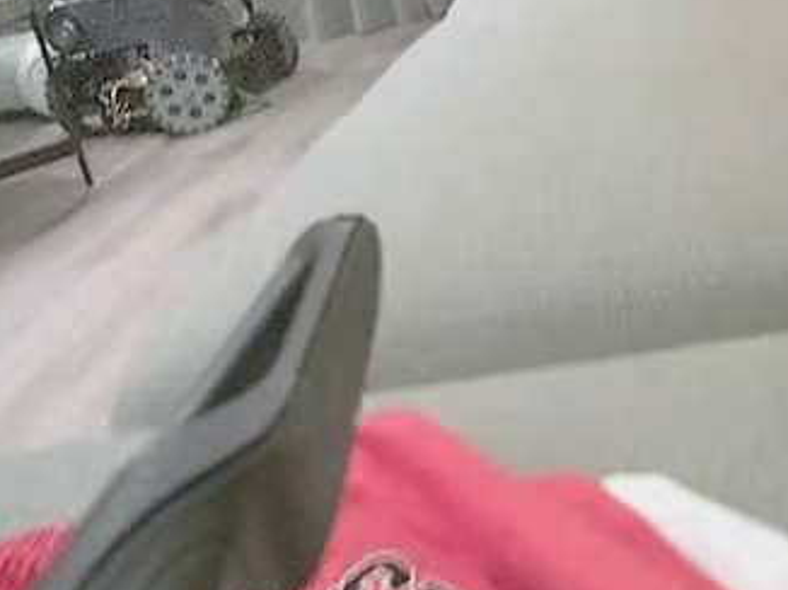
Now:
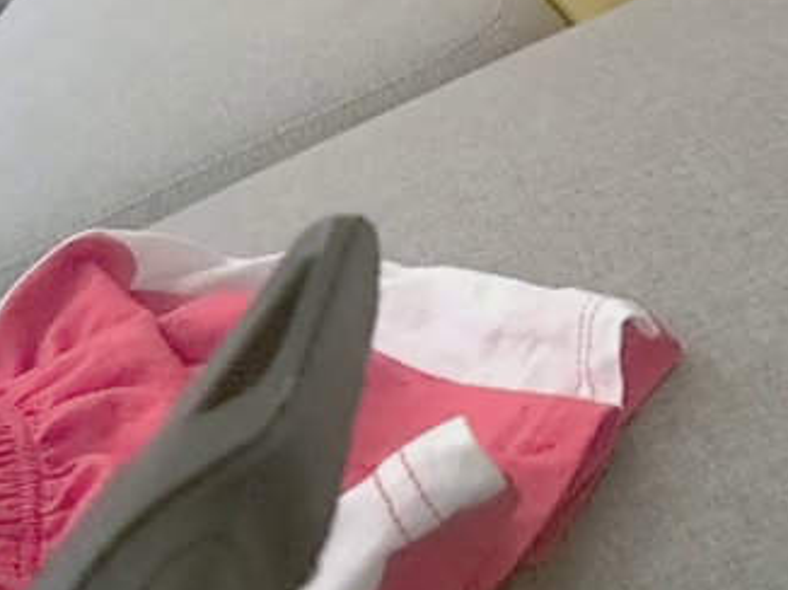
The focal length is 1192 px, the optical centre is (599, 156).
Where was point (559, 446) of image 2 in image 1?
out of view
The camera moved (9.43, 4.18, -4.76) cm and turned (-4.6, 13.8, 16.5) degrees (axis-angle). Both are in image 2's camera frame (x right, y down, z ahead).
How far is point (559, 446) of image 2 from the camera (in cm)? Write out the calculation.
Same point in image 1: out of view, so can't triangulate
Depth ≈ 26.4 cm
